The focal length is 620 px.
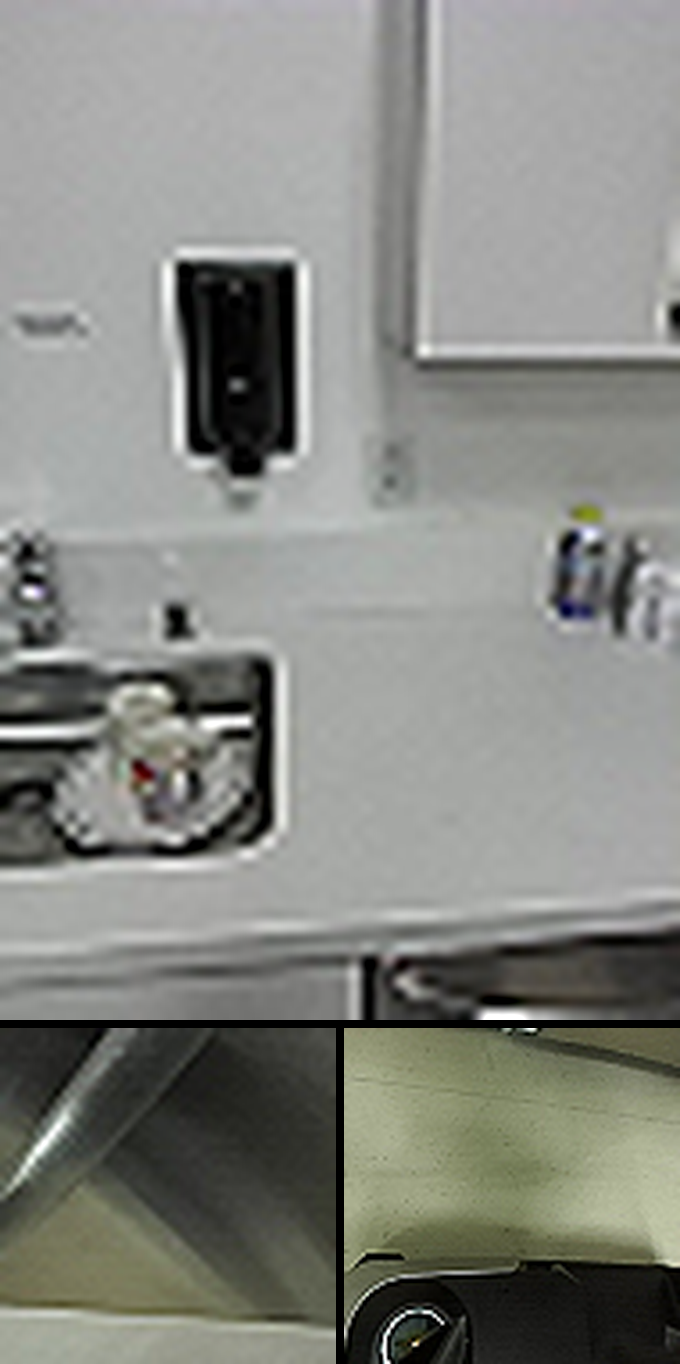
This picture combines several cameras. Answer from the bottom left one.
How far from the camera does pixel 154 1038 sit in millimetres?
211

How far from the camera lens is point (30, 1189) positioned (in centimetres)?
26.6

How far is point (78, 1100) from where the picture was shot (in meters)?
0.234

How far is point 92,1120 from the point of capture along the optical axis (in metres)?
0.236

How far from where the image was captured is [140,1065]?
219 mm

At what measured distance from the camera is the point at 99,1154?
25.3 cm

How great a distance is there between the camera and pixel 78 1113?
236 millimetres
